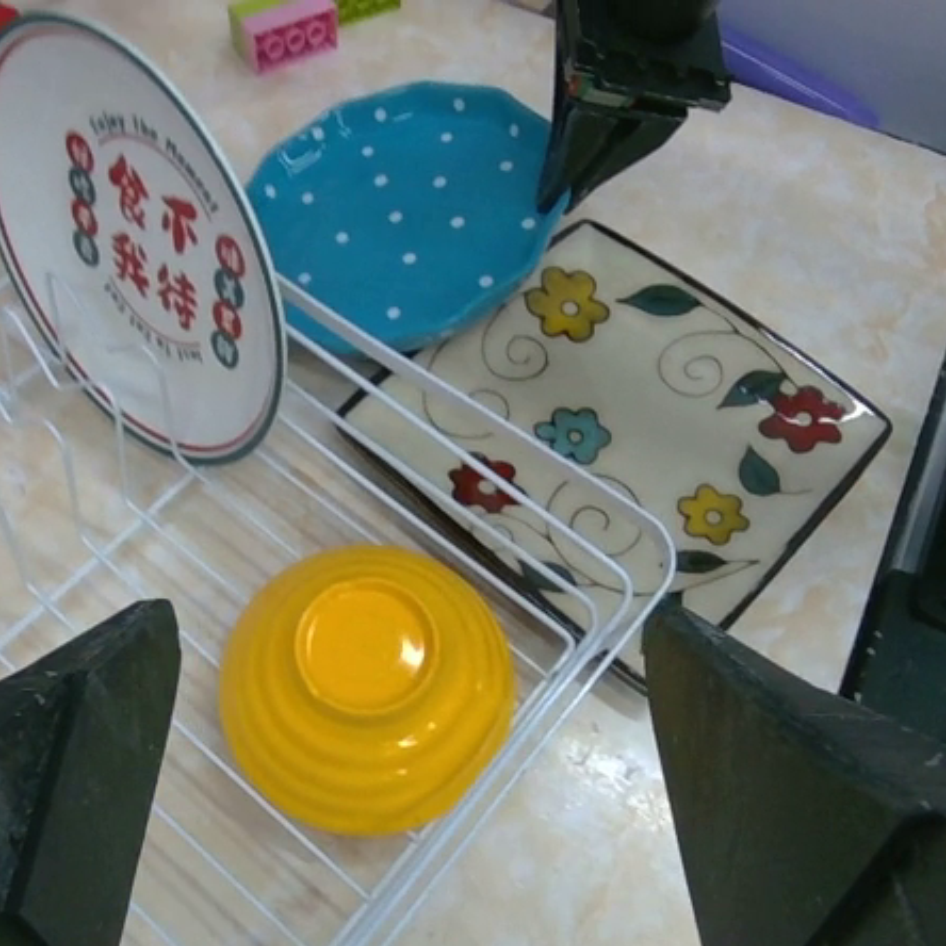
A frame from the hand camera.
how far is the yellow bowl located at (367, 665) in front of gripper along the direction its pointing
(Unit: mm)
100 mm

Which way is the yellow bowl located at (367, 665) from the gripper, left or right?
left

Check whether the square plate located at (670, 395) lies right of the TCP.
yes

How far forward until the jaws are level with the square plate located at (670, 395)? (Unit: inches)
11.3 in

